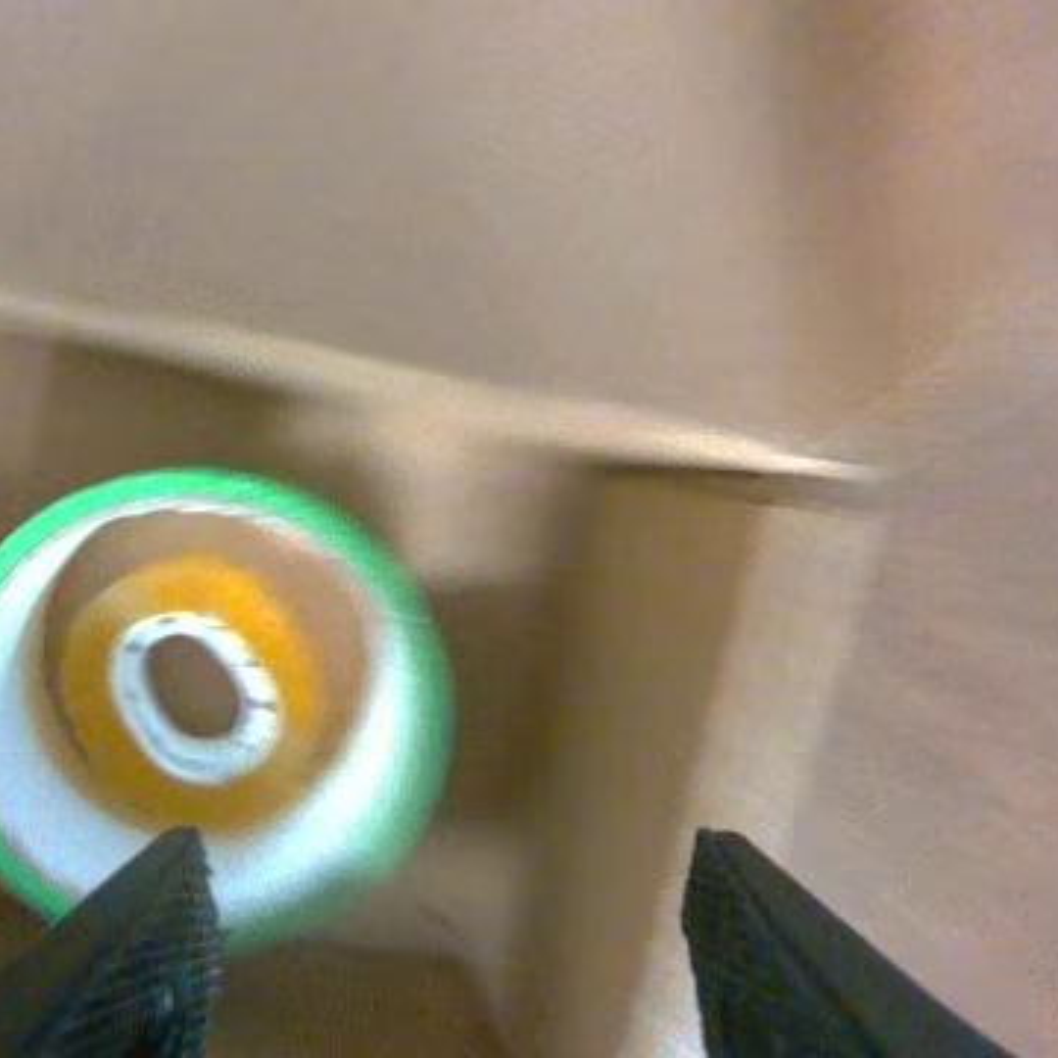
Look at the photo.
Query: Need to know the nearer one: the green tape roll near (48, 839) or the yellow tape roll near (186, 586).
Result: The green tape roll.
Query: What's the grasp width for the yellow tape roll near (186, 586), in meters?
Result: About 0.055m.
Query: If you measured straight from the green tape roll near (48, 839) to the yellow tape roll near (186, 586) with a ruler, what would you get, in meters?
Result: About 0.061m.
